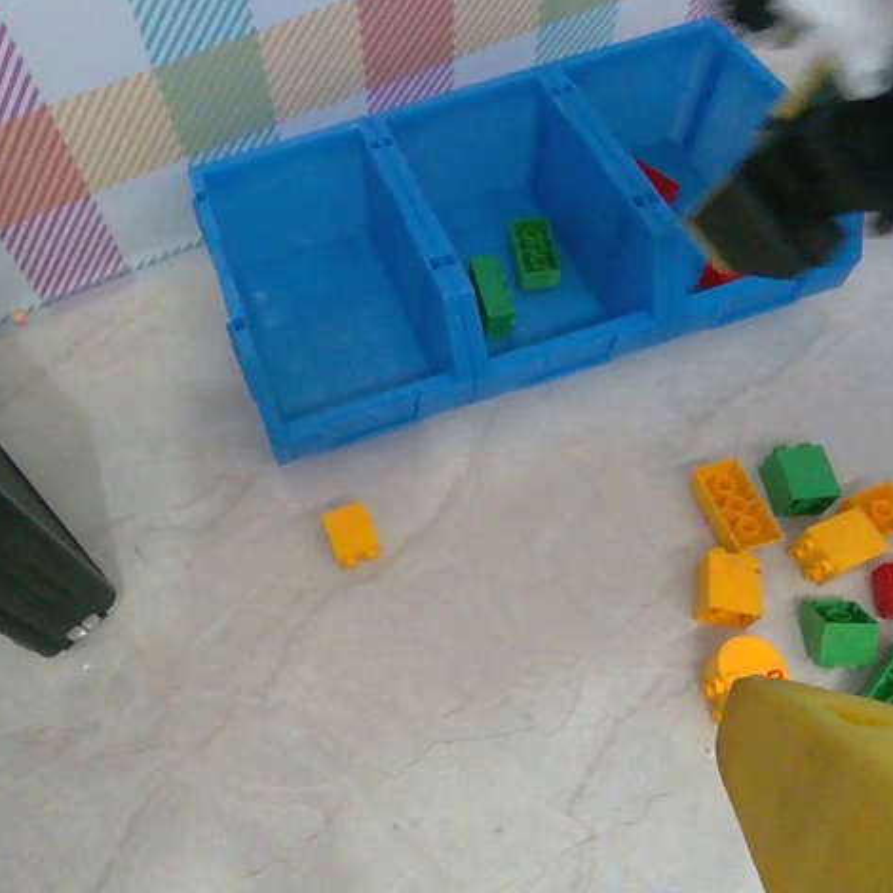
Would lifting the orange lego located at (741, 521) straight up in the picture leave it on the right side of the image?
Yes

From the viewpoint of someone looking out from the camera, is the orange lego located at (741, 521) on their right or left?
Right

